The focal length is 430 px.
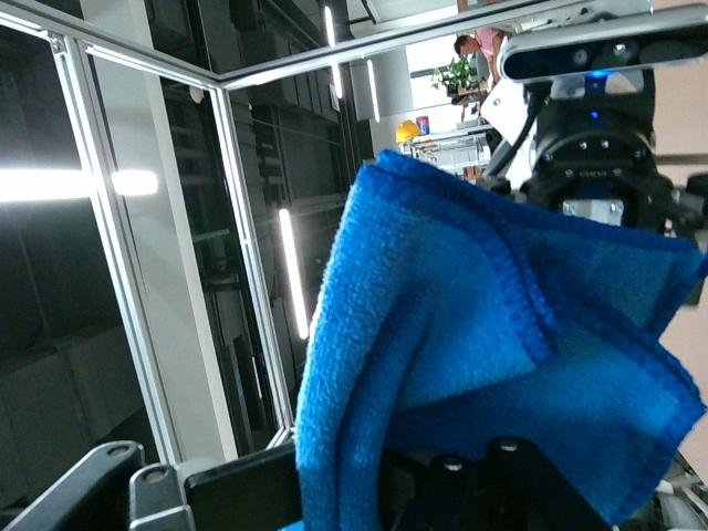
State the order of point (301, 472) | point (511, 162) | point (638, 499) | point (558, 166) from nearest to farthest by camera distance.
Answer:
point (301, 472) < point (638, 499) < point (558, 166) < point (511, 162)

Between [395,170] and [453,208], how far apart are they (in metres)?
0.015

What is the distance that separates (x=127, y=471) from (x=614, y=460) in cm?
12.8

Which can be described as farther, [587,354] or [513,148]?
[513,148]

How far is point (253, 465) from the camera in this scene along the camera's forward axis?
0.103 meters

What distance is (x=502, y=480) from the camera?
95mm

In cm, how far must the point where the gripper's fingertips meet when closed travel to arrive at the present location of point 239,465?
6.5

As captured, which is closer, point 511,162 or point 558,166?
point 558,166

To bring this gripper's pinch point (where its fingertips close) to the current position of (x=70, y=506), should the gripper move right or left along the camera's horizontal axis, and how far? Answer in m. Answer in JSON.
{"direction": "left", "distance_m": 0.046}

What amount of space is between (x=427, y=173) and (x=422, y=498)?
6.9 centimetres

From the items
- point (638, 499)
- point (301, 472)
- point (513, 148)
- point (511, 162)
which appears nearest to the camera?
point (301, 472)

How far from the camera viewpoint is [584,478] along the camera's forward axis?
0.119 metres

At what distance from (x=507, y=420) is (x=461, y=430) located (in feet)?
0.042

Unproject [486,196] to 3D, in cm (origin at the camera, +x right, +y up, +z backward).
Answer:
(3.0, 1.7, -10.1)

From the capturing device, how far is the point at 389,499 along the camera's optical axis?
0.101 meters

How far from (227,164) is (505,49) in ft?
3.974

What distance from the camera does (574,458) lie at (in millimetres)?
118

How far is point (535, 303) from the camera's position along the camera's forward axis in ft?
0.322

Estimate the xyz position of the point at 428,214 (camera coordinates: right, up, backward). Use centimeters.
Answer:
(1.5, 1.1, -9.1)

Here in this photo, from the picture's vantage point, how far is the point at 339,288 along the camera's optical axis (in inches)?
3.61

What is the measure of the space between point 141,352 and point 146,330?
0.046 meters

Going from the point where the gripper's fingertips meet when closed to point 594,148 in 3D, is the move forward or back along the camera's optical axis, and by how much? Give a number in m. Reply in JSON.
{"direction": "forward", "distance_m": 0.058}

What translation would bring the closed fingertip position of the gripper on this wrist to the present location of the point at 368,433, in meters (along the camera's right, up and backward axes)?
(0.014, 0.022, 0.066)

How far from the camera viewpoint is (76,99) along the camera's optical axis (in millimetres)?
768

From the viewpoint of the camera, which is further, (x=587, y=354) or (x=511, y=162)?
(x=511, y=162)

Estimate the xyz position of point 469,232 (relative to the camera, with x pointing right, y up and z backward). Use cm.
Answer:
(2.5, 0.8, -9.4)

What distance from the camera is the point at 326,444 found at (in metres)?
0.095
